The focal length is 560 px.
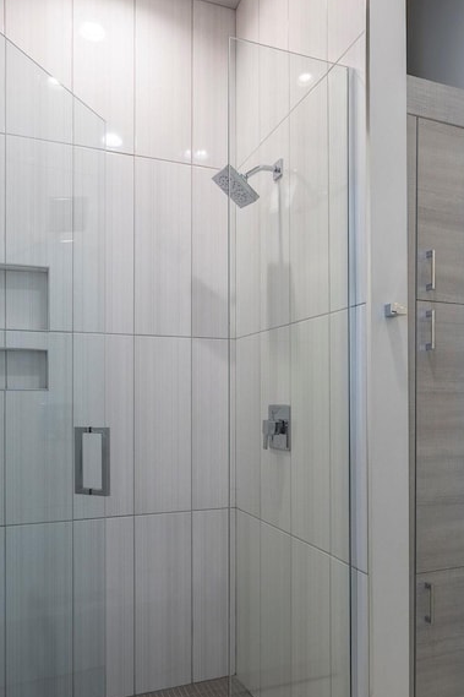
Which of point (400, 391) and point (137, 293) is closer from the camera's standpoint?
point (400, 391)

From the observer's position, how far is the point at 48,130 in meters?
1.53

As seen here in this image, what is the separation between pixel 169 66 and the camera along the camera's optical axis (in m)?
2.29

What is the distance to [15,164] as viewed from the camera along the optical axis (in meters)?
1.46

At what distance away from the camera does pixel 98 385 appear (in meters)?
1.71

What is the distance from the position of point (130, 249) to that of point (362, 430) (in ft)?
3.88

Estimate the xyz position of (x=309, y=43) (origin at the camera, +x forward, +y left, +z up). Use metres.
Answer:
(1.79, -0.23, 0.93)

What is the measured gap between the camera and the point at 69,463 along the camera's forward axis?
5.05 feet

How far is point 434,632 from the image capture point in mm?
1544

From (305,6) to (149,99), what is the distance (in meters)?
0.70

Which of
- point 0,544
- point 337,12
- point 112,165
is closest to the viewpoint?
point 0,544

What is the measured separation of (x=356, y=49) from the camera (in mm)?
1541

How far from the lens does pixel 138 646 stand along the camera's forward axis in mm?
2094

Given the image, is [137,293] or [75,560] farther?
[137,293]

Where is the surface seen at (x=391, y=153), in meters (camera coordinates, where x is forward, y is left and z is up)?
(1.52, -0.42, 0.51)

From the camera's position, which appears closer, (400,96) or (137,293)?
(400,96)

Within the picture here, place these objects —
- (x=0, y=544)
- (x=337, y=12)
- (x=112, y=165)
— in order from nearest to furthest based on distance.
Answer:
(x=0, y=544) < (x=337, y=12) < (x=112, y=165)

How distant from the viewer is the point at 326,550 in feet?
4.93

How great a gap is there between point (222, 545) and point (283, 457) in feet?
2.85

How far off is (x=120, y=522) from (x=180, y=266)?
103cm

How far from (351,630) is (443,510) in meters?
0.42

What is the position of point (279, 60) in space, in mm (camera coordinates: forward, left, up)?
(1564, -127, 770)

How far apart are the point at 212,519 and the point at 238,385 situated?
728 mm
